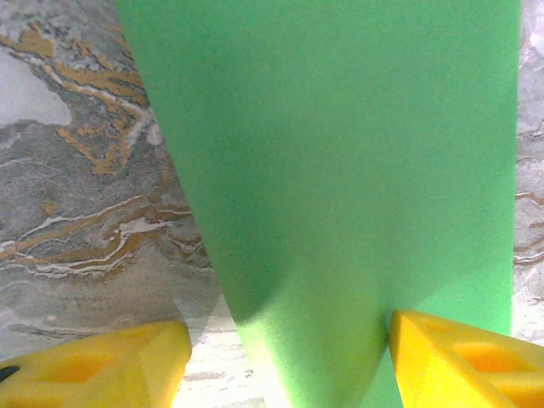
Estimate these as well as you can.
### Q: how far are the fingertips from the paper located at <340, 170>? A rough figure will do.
It measures 5 centimeters.

